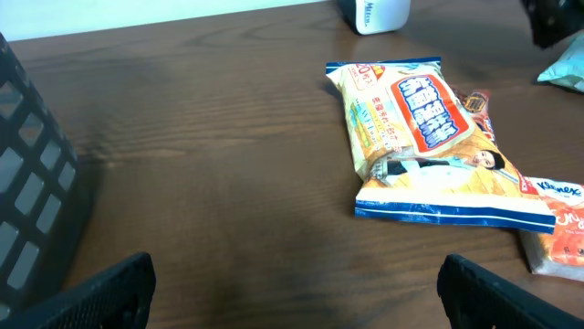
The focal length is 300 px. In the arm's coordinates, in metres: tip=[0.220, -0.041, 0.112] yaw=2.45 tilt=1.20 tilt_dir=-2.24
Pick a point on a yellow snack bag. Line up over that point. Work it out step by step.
Yellow snack bag: pixel (439, 175)
Spot straight below the gripper: below the picture
Gap right in the picture ≈ 0.101 m
Gap up in the picture ≈ 0.096 m
Picture right, in the arm's axes = (cos(yaw), sin(yaw)) = (cos(2.45), sin(2.45)) = (-0.770, 0.638)
Picture up, in the arm's axes = (-sin(yaw), cos(yaw)) = (-0.638, -0.770)
Move = gap right × picture right + gap up × picture up = 0.101 × (-0.770, 0.638) + 0.096 × (-0.638, -0.770) = (-0.139, -0.009) m
Goal = tip + move = (0.220, -0.041) + (-0.139, -0.009) = (0.081, -0.050) m
Distance to move = √((-0.139)² + (-0.009)²) = 0.139 m
Lined up before the move (within 0.02 m)? 0.139 ≥ 0.02, so no
